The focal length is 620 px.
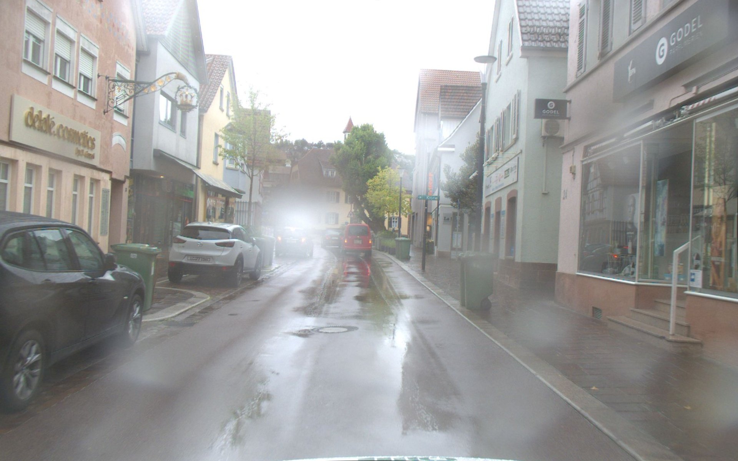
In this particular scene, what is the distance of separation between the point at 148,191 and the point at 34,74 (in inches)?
437

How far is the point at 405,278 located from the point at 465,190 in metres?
14.0

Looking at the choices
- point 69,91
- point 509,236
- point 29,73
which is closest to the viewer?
point 29,73

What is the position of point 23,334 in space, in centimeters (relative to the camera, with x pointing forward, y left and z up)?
(474, 269, -79)

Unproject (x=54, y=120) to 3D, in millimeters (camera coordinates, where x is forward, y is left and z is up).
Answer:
(15803, 8153, 2594)

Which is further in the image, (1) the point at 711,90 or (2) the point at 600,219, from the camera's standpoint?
(2) the point at 600,219

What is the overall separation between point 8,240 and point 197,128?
80.4ft

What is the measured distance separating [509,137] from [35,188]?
1424 centimetres

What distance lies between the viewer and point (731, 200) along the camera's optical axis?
7.93 meters

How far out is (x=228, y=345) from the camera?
8.05 m

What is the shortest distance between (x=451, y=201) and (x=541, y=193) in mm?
20378

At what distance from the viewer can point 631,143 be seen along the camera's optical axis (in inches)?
402

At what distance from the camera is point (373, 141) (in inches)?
2180

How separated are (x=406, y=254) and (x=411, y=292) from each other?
1850 cm

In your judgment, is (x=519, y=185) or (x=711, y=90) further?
(x=519, y=185)

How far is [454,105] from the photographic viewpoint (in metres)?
42.5

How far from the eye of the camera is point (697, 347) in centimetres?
766

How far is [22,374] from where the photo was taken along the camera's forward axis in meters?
4.99

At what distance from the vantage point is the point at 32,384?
5.21m

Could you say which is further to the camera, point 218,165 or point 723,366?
point 218,165

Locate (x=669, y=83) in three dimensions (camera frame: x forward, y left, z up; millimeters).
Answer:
(9029, -4281, 1980)

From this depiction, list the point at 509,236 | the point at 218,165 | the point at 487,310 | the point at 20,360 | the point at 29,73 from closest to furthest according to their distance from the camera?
1. the point at 20,360
2. the point at 487,310
3. the point at 29,73
4. the point at 509,236
5. the point at 218,165

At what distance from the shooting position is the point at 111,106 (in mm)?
19737
